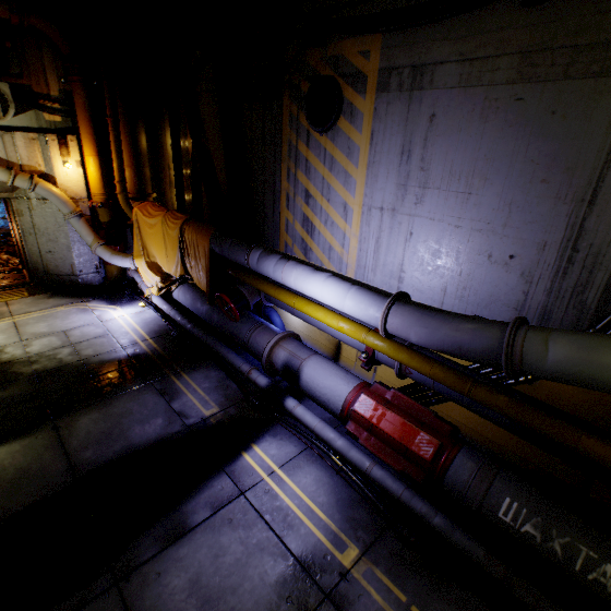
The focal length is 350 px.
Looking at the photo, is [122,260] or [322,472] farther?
[122,260]

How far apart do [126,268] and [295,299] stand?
25.9 ft

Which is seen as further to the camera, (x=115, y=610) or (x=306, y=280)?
(x=306, y=280)

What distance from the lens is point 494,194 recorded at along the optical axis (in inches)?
166

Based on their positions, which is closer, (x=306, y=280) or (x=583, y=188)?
(x=583, y=188)

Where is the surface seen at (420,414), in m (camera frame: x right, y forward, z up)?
(1.59, 4.84, -1.49)

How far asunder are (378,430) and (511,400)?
183 centimetres

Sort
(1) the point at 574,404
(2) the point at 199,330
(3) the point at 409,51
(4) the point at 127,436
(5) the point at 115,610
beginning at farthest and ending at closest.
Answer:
1. (2) the point at 199,330
2. (4) the point at 127,436
3. (3) the point at 409,51
4. (1) the point at 574,404
5. (5) the point at 115,610

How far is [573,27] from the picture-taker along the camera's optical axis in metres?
3.33

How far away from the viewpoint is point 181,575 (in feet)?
12.1

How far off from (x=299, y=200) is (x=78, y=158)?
21.5 ft

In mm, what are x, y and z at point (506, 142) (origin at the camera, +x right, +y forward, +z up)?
(2324, 3976, 1884)

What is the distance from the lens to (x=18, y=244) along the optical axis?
34.9ft

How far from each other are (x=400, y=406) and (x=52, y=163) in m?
9.96

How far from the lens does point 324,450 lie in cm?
515

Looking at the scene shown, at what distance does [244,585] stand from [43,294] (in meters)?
9.43

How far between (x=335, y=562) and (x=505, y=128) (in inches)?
206

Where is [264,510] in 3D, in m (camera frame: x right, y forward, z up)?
(-0.50, 4.36, -2.52)

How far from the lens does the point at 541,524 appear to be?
364cm

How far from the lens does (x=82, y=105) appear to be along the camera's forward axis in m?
8.61

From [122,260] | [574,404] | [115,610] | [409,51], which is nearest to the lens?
[115,610]

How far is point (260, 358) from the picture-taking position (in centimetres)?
675

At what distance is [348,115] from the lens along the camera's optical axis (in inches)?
213
